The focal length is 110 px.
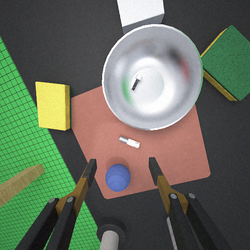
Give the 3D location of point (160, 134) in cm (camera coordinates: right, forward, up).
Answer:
(8.6, 26.1, -2.2)

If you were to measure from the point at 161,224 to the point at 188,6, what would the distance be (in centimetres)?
53.2

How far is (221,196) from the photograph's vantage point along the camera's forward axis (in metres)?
0.286

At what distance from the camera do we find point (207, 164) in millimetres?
268

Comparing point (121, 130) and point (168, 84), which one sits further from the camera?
point (121, 130)

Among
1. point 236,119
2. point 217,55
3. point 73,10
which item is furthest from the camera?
point 236,119

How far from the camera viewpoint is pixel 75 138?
285 mm

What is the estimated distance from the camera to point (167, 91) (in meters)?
0.233

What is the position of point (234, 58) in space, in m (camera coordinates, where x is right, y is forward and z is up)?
(0.196, 0.194, 0.119)

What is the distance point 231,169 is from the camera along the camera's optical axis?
10.52 inches

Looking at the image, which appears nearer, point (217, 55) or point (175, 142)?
point (217, 55)

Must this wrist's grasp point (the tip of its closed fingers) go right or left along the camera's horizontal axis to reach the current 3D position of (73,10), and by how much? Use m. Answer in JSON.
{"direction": "left", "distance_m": 0.100}

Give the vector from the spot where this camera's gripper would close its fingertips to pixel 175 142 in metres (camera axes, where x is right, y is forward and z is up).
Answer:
(0.125, 0.114, 0.008)

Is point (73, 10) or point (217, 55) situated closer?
point (217, 55)

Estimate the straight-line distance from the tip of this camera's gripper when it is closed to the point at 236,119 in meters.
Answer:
0.274

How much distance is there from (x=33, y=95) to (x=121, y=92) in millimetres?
219

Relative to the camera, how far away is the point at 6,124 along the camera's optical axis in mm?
1160

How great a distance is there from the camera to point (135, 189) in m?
0.303

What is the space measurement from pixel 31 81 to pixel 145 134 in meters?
0.302

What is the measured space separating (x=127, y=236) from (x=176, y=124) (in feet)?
1.276

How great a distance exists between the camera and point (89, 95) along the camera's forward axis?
255 millimetres

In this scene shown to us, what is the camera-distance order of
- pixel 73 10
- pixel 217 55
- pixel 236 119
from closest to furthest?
1. pixel 217 55
2. pixel 73 10
3. pixel 236 119

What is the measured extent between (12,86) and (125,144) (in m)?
1.413

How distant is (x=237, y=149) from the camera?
255 mm

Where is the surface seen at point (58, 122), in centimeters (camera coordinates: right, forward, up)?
(-15.1, 24.8, 0.7)

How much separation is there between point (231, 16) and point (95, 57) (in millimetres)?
269
